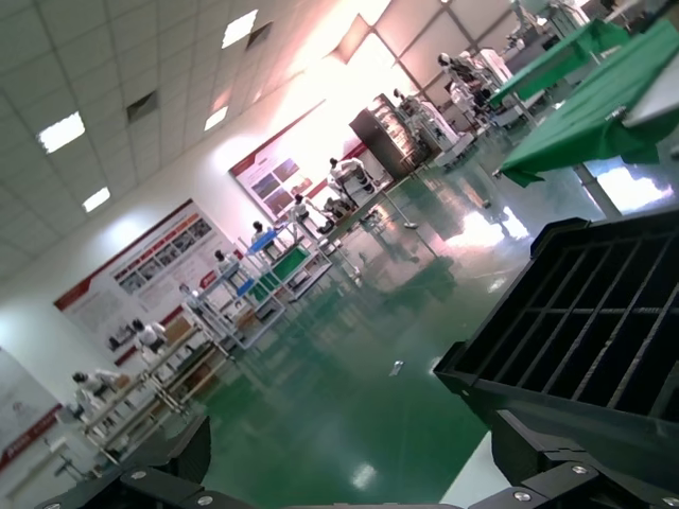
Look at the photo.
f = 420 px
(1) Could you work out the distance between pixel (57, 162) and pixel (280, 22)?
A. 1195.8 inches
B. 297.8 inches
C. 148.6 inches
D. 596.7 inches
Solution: C
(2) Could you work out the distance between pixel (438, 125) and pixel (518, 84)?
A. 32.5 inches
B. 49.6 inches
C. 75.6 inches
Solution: C
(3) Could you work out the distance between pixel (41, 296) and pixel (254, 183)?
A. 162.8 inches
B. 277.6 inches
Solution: A
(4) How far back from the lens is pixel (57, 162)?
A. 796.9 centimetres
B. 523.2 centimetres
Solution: B
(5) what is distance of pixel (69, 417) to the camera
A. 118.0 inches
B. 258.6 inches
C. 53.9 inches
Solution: B
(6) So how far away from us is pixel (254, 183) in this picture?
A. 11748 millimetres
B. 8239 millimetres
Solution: B
